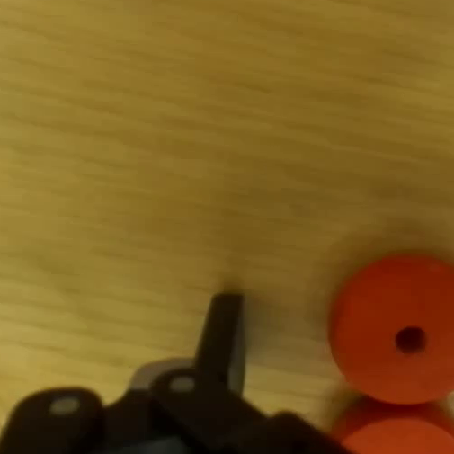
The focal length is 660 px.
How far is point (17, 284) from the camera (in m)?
0.155
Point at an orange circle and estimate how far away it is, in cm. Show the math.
Pixel: (409, 312)
Edges: (409, 254), (409, 404)
Apparent size = 404 − 254 = 150 px
Real size ≈ 3.7 cm
Depth = focal length × real size / apparent size = 660 × 3.7 / 150 = 16.3 cm
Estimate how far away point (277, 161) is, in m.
0.145
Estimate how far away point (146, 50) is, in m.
0.136
